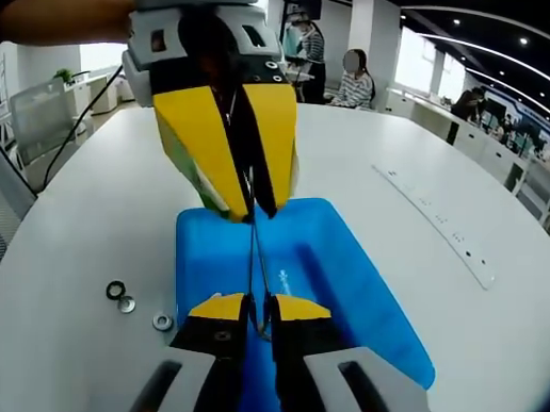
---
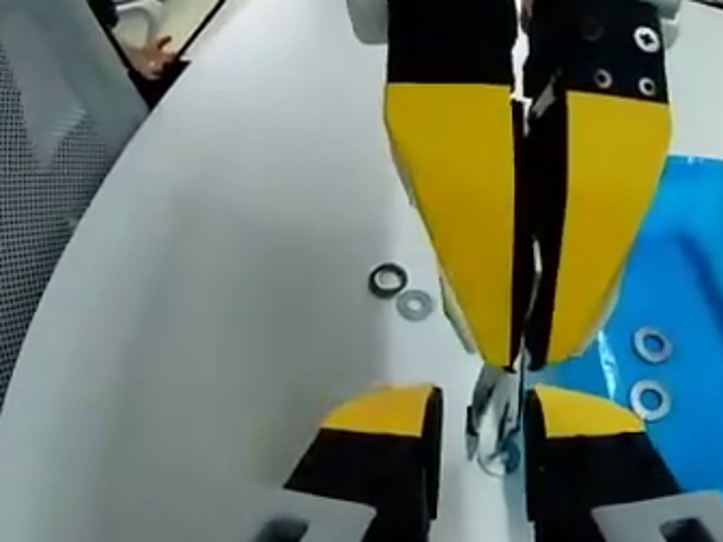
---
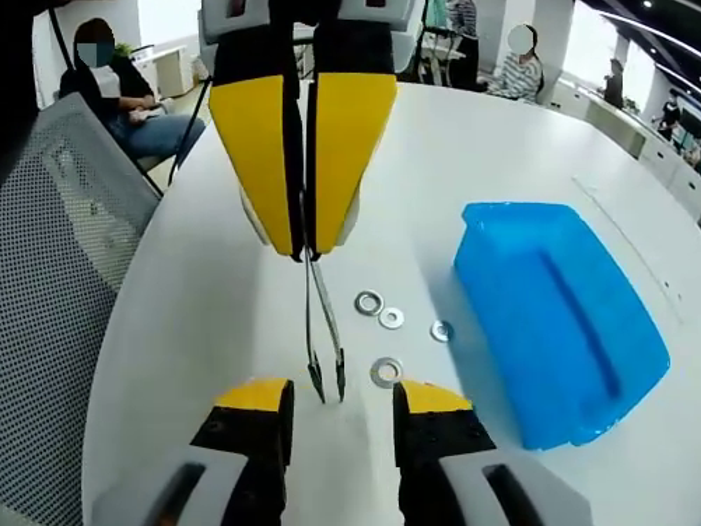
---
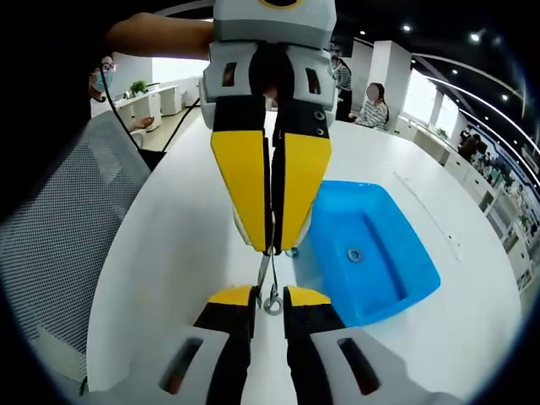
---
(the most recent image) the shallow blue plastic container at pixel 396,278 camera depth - 16.5 cm
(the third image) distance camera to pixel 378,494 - 11.4 cm
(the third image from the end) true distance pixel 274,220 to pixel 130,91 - 18.4 cm
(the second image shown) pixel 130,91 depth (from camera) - 30.5 cm
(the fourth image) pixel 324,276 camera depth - 16.7 cm
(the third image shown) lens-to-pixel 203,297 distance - 18.9 cm
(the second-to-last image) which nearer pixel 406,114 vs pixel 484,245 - Pixel 484,245
